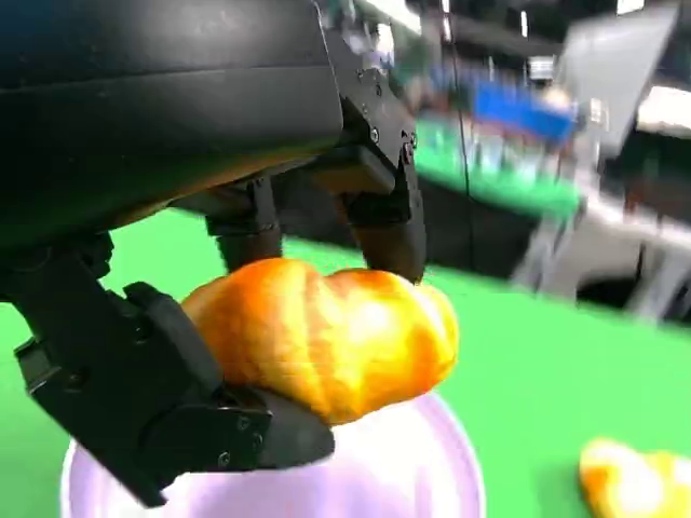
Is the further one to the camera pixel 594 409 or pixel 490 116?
pixel 490 116

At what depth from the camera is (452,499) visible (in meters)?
0.220

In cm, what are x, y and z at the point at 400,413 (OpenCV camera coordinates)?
(3.1, 9.8, 27.1)

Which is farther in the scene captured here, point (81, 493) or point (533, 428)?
point (533, 428)

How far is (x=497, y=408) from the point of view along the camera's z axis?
31.9cm

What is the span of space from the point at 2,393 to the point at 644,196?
4.766ft

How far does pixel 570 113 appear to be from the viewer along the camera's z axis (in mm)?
950

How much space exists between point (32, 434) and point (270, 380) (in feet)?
0.581

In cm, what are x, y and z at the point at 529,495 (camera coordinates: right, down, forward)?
(10.5, 13.9, 24.8)

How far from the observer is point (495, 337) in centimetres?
42.7

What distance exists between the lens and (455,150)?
1.052 metres

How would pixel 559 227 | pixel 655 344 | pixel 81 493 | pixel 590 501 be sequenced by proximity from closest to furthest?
pixel 81 493, pixel 590 501, pixel 655 344, pixel 559 227

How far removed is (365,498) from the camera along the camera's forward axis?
21.6 cm

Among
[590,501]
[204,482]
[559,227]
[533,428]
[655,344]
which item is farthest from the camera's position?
[559,227]

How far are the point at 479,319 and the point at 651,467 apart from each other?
0.712 ft

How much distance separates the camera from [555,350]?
0.429m

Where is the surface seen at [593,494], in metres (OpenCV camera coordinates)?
(0.139, 0.136, 0.242)

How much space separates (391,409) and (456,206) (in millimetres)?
763

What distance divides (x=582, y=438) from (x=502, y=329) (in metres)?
0.150

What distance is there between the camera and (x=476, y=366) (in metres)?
0.368

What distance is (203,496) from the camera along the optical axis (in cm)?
19.7

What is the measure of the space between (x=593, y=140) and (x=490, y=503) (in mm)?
1215

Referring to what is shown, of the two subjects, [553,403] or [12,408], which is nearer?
[12,408]
